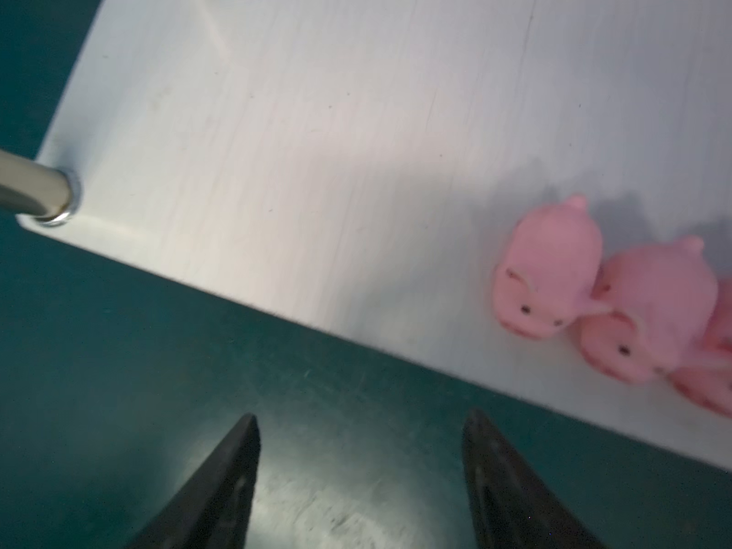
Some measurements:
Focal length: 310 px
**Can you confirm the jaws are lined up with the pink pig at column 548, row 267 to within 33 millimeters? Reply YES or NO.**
NO.

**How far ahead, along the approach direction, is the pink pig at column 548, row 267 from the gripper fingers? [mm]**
Roughly 32 millimeters.

